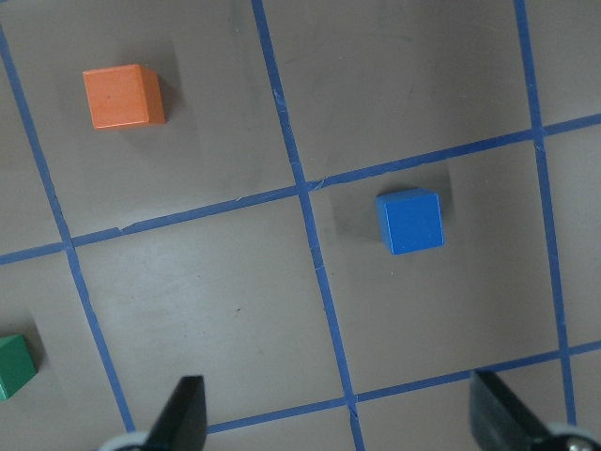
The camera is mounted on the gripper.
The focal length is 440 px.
Q1. how much further is point 457,23 than point 486,389 from the cam
(in inches)
A1. 10.8

Q2. Give the depth of point 521,232 relative to the camera. (in inches)
A2. 17.5

Q3. camera to point 254,347 distance pls
(in inches)
A3. 18.5

Q4. What's the z-distance of point 302,318 from the camera (inches)?
A4. 18.2

